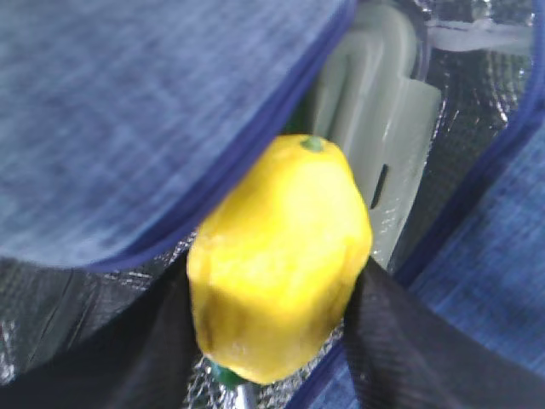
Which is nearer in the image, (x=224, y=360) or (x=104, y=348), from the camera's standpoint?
(x=104, y=348)

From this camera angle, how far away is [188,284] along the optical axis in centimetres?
10.0

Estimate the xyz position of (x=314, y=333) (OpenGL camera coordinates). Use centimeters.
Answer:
(1.0, -3.5, -10.2)

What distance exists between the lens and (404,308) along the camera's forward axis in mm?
85

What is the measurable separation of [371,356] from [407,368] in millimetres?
23

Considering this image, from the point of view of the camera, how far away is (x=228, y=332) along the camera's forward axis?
0.099m

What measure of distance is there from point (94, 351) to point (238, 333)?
3.6 centimetres

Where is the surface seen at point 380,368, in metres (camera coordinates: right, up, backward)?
(0.022, -0.037, -0.086)

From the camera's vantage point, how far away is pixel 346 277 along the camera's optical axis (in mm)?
97

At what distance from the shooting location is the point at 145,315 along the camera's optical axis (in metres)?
0.083

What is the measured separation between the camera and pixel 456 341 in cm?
7.4

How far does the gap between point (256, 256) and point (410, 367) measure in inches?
1.44

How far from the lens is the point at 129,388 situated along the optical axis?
6.2 centimetres

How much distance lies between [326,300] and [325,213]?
0.070 ft

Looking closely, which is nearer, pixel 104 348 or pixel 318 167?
pixel 104 348

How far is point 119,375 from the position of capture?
6.3 centimetres

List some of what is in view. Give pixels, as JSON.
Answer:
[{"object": "lunch box", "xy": [382, 162]}]
